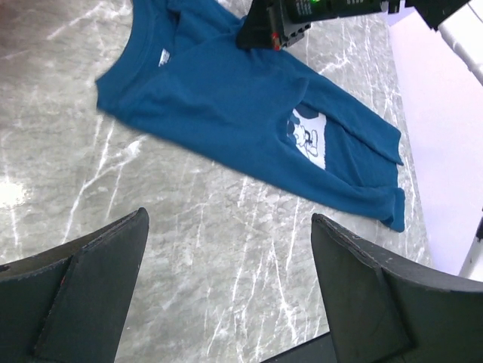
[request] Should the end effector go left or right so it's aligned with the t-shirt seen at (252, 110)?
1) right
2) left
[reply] 1) right
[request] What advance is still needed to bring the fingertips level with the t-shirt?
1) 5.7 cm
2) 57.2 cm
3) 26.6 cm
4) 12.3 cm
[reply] 3) 26.6 cm
